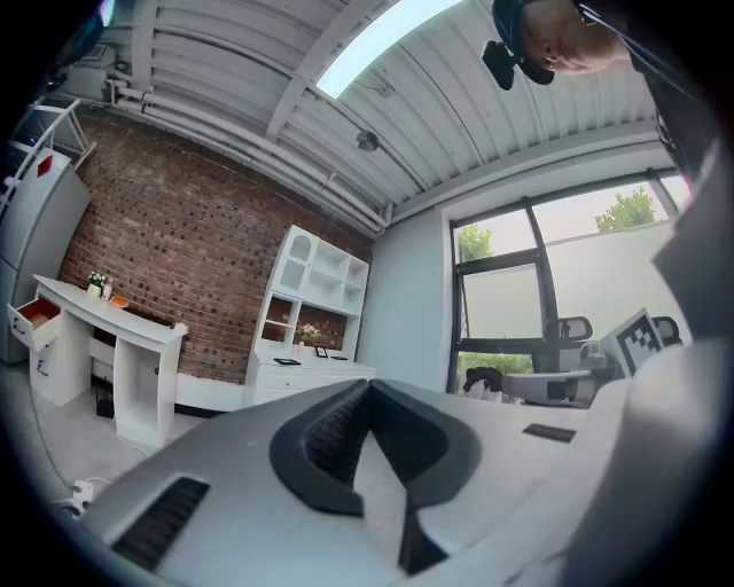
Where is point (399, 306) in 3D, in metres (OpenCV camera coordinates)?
(0.379, 0.171, 1.915)

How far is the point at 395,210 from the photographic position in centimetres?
233.2

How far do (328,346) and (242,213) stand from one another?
1694mm

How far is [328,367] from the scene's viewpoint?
1.251 m

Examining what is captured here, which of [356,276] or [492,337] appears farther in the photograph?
[356,276]

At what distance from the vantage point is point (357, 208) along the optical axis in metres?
2.077

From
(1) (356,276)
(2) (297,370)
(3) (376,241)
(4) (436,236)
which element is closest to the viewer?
(2) (297,370)

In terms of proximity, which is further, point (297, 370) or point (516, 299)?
point (516, 299)

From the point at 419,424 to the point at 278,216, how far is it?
2077 millimetres

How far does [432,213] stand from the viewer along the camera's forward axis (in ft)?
6.407

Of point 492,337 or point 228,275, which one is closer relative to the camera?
point 228,275

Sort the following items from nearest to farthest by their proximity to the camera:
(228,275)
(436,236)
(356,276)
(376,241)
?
1. (228,275)
2. (436,236)
3. (356,276)
4. (376,241)

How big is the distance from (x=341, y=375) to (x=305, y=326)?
23.93 inches

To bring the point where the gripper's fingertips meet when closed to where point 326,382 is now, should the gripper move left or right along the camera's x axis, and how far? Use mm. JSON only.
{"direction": "left", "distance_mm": 297}

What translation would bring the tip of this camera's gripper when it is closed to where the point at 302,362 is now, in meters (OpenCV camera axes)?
(-0.478, 0.475, 1.073)

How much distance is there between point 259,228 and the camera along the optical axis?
1.537m

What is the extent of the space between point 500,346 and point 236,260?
2.552m

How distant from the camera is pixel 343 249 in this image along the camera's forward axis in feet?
7.329

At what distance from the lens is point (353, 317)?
1.958m

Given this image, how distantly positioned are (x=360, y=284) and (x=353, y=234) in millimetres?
839

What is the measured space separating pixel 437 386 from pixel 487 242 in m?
1.606

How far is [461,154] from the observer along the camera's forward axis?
141.0 cm

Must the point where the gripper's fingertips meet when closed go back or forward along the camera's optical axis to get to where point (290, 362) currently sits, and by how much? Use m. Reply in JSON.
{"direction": "forward", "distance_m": 0.916}

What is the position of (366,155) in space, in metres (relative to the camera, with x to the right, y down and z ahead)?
(0.006, -1.510, 1.628)

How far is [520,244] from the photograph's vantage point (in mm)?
1396

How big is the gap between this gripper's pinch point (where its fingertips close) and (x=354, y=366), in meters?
1.565

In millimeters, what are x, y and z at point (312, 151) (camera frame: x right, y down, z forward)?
(-613, -1607, 1626)
